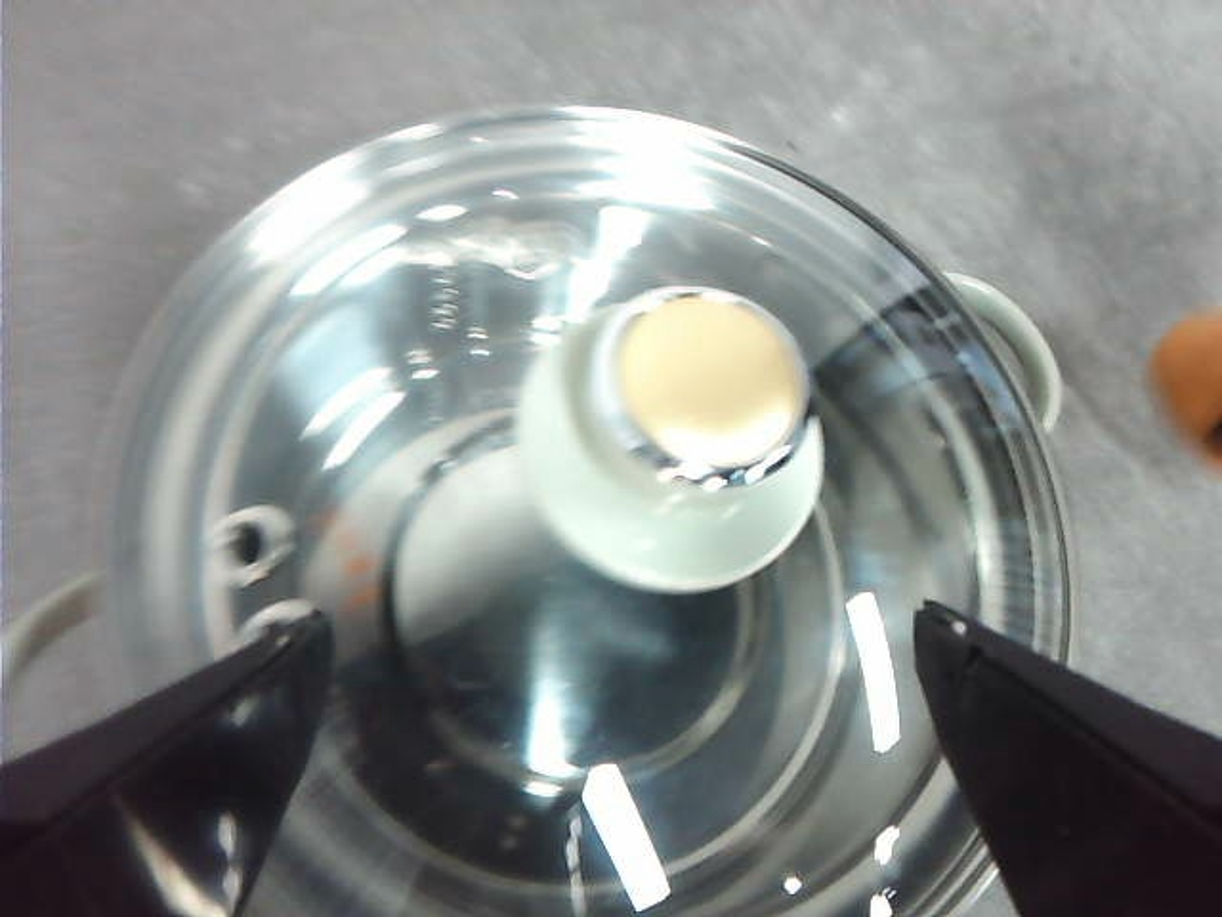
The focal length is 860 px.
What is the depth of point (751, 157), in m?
0.27
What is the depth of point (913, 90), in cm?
50.3
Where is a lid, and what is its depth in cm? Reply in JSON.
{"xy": [575, 518], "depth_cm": 18.0}
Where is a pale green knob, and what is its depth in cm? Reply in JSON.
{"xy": [711, 392], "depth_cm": 17.1}
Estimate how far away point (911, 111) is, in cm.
49.6
